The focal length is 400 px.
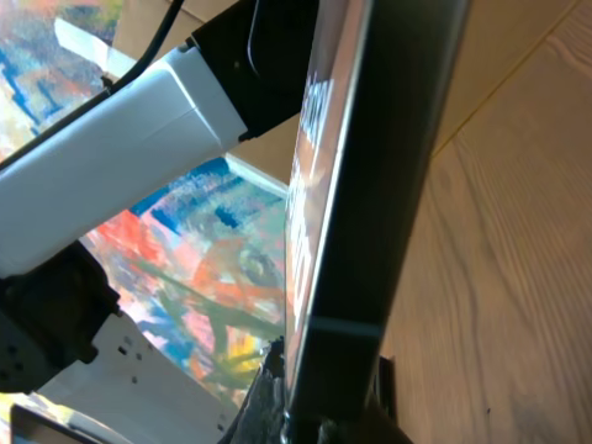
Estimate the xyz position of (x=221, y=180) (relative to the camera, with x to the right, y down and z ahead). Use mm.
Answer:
(-162, -89, 869)

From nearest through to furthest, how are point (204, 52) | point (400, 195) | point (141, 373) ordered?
point (400, 195) < point (204, 52) < point (141, 373)

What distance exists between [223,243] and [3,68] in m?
0.570

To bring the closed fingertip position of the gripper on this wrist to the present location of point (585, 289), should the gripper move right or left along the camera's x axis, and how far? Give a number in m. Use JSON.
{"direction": "right", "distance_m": 0.249}

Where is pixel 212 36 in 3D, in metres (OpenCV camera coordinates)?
(-0.039, -0.086, 0.185)

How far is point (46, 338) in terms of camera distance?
25.3cm

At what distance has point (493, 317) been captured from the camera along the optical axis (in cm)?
41.7

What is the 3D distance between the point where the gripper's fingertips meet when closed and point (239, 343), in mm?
1174

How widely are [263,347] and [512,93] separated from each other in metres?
0.928

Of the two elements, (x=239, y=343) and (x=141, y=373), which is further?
(x=239, y=343)

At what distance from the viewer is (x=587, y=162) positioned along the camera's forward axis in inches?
15.96

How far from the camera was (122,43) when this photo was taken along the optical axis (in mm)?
715

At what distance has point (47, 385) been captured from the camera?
0.841ft

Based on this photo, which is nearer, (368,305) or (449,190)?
(368,305)

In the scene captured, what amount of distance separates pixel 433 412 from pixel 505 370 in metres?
0.098

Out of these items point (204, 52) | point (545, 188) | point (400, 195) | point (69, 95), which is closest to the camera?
point (400, 195)

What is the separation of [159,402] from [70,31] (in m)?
0.707

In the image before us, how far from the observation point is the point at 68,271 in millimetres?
277

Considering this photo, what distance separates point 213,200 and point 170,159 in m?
0.701

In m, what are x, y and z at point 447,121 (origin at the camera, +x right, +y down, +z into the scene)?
(0.266, -0.177, 0.701)

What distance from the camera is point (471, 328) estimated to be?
438mm

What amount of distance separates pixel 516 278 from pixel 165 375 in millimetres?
354

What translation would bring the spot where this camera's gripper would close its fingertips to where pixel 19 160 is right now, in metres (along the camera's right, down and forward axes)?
(-0.148, -0.067, 0.117)

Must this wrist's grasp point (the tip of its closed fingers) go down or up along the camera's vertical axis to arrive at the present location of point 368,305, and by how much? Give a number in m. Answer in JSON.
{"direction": "up", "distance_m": 0.023}

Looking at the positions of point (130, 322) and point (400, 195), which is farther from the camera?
point (130, 322)

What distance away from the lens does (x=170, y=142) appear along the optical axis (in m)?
0.208

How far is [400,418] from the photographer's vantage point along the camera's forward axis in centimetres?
46.9
